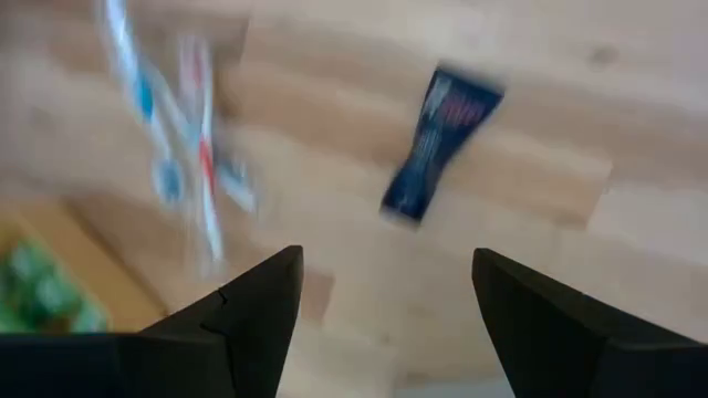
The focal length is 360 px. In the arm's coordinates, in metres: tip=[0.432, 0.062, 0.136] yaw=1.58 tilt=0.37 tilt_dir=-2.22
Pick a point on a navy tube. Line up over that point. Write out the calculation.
Navy tube: at (439, 144)
Going straight down, the gripper lands at: (432, 200)
Gap right in the picture ≈ 0.004 m
Gap up in the picture ≈ 0.039 m
Picture right, in the arm's axes = (cos(yaw), sin(yaw)) = (cos(1.58), sin(1.58)) = (-0.009, 1.000)
Picture up, in the arm's axes = (-sin(yaw), cos(yaw)) = (-1.000, -0.009)
Move = gap right × picture right + gap up × picture up = 0.004 × (-0.009, 1.000) + 0.039 × (-1.000, -0.009) = (-0.039, 0.004) m
Target = tip + move = (0.432, 0.062) + (-0.039, 0.004) = (0.393, 0.066) m
Length of the move = √((-0.039)² + 0.004²) = 0.039 m
Lined up before the move (within 0.02 m)? 0.039 ≥ 0.02, so no
